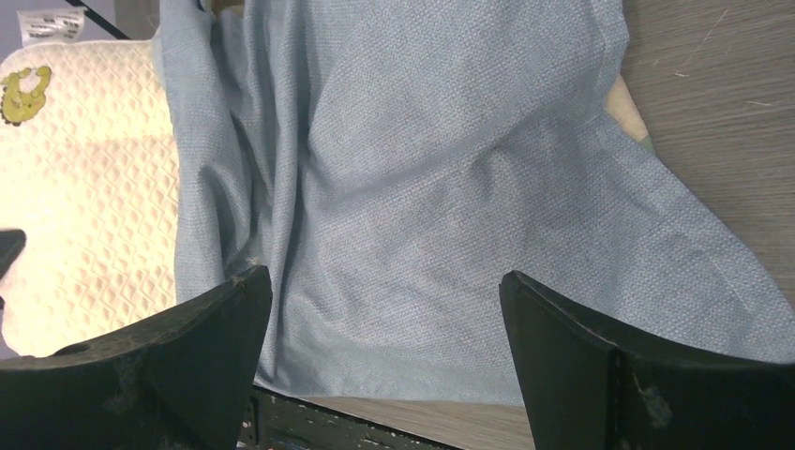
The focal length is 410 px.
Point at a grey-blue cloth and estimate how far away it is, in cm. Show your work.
Pixel: (410, 163)
Endpoints: (179, 202), (698, 202)
Size in pixels = 698 − 179 = 519 px
True size ≈ 37.1 cm
Depth = focal length × true size / size in pixels = 410 × 37.1 / 519 = 29.3 cm
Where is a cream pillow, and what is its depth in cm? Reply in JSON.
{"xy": [86, 138], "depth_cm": 35.2}
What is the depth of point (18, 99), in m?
0.350
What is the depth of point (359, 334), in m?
0.327
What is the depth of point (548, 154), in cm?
25.3
